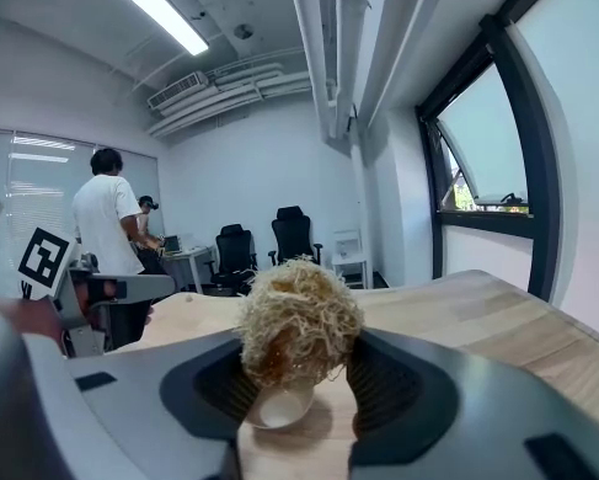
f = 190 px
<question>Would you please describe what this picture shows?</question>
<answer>A gripper holds a bristly, tan fibrous object over a light wooden table in a white-walled room, with two people, black office chairs and a dark-framed window in the background.</answer>
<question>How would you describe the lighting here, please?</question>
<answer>Bright and cool-toned indoor lighting</answer>
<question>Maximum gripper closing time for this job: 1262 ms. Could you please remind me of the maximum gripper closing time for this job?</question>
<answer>The maximum gripper closing time is 1262 ms.</answer>
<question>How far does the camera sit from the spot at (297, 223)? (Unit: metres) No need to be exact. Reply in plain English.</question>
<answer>I'd estimate 2.5m.</answer>
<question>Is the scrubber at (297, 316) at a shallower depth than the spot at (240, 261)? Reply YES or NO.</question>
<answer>YES</answer>
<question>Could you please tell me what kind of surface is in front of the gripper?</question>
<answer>It is a light wood-look tabletop.</answer>
